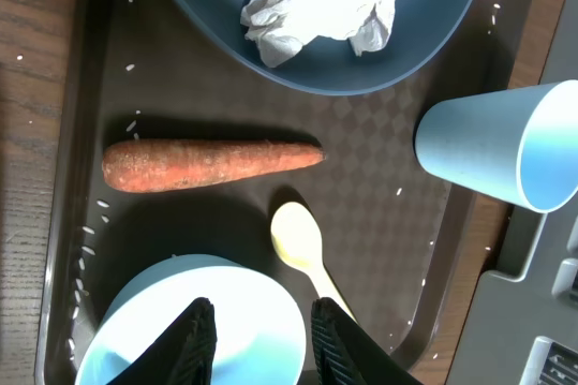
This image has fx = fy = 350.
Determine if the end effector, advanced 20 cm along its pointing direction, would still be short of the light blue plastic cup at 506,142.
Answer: No
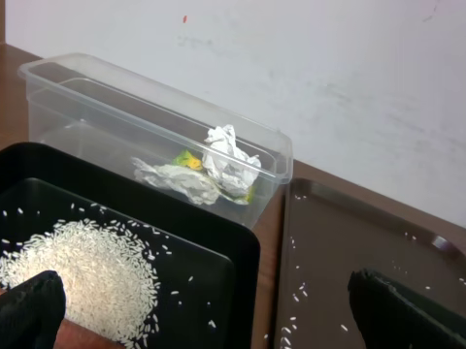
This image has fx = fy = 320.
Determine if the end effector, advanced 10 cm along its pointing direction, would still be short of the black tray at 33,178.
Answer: Yes
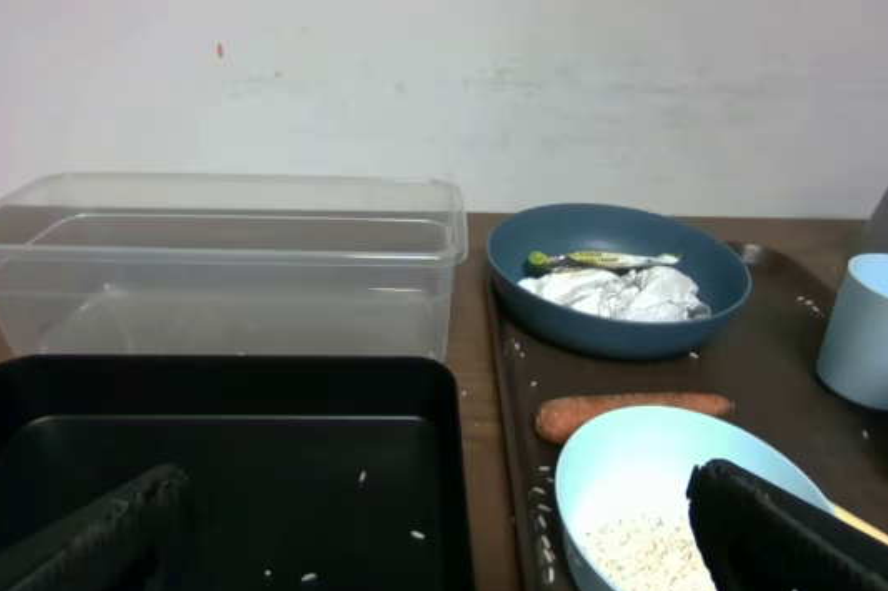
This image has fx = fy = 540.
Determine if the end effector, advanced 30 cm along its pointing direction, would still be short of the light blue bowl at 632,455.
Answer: No
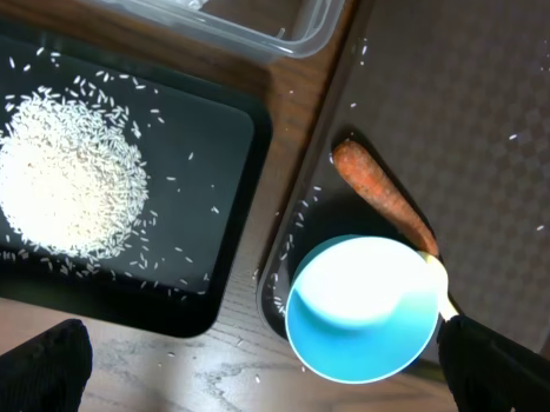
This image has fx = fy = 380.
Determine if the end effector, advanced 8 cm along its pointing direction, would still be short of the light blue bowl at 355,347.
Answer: Yes
